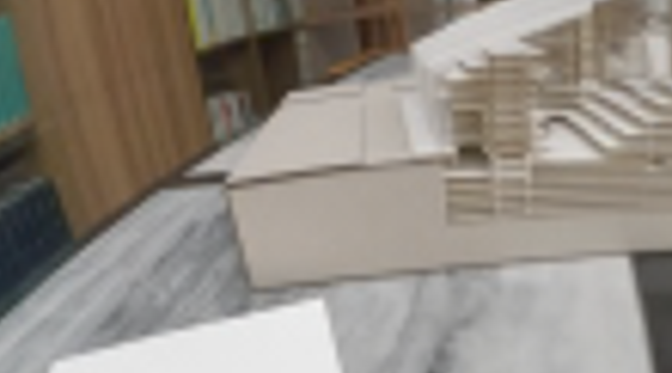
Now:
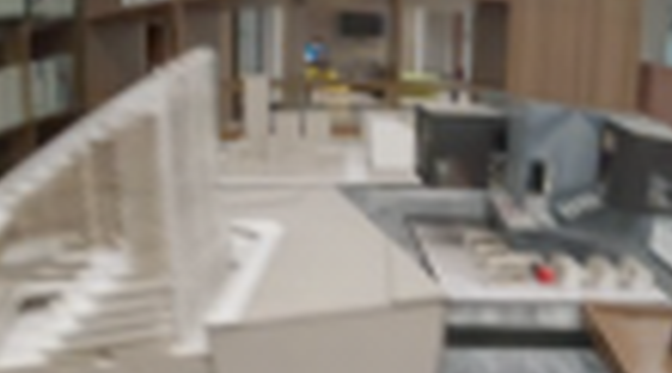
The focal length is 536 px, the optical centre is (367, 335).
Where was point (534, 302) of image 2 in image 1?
out of view
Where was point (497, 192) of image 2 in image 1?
out of view
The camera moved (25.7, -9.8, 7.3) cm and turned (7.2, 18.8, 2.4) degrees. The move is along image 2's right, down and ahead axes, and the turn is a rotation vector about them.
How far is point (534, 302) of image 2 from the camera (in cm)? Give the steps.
Same point in image 1: out of view, so can't triangulate
Estimated depth ≈ 55.8 cm
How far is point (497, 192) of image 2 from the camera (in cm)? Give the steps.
Same point in image 1: out of view, so can't triangulate
Estimated depth ≈ 62.4 cm
